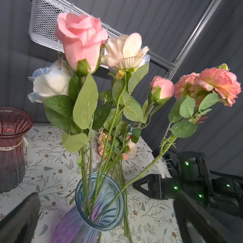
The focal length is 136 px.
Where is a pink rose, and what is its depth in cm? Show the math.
Position in the image: (80, 40)
Edge pixels: (57, 37), (100, 46)
Apparent size = sqrt((100 - 57)^2 + (46 - 37)^2) = 44 px
Actual size ≈ 4.8 cm
Distance = focal length * actual size / apparent size = 136 * 4.8 / 44 = 14.8 cm
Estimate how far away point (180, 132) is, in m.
0.250
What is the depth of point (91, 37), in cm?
14.5
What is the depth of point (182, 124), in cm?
25.2
